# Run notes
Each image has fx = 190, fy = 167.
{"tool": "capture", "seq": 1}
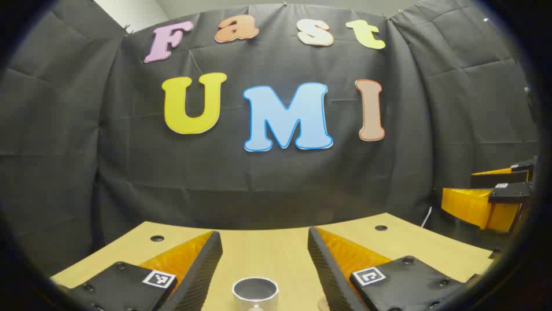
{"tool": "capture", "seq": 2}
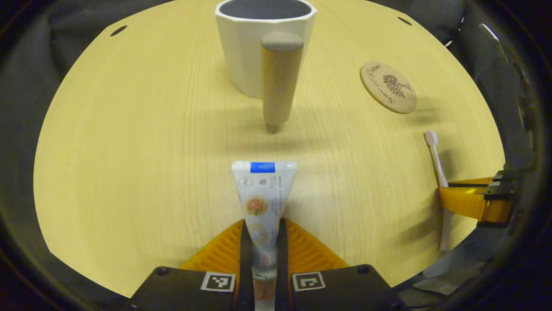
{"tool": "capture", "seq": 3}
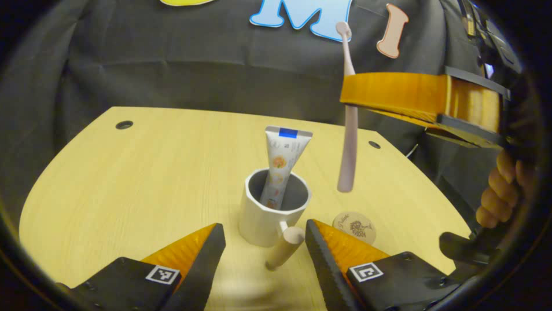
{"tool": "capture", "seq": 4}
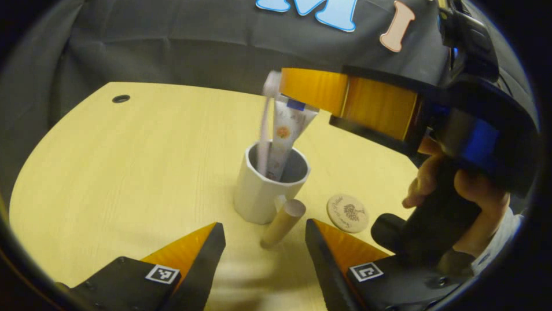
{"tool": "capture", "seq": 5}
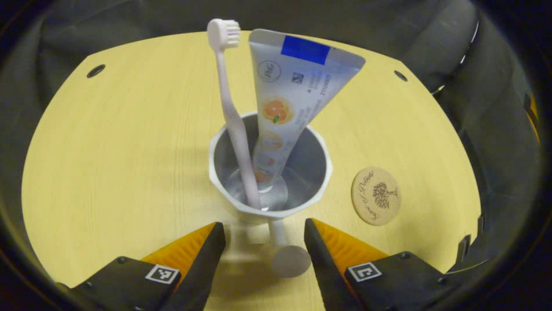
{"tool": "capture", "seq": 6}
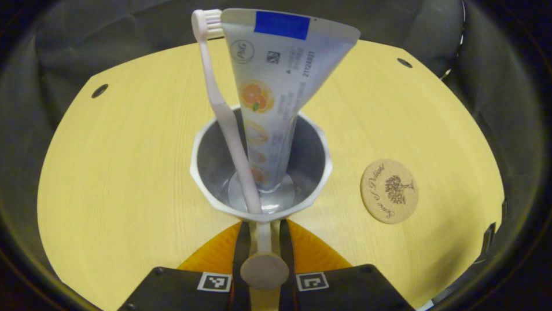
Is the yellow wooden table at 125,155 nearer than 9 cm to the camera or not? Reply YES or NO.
NO
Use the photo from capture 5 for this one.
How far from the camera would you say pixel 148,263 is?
6.4 cm
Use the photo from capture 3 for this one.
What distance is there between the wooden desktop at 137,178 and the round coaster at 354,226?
41.3 cm
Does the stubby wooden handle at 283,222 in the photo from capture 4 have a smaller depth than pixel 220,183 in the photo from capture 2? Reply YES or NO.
NO
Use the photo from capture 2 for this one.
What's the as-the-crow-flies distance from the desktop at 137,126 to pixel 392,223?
29.4 cm
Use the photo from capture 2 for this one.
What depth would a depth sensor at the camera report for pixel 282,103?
12.3 cm
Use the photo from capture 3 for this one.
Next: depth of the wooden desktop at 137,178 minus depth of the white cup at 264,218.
8.2 cm
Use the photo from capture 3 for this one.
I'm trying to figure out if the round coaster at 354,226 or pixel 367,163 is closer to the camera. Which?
the round coaster at 354,226
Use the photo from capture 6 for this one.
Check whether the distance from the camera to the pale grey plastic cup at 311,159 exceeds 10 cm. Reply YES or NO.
YES
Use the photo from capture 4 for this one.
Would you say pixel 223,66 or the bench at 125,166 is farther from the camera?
pixel 223,66
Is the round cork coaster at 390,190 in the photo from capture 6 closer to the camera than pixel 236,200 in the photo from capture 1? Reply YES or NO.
YES
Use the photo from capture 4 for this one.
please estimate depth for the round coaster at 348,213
31.4 cm
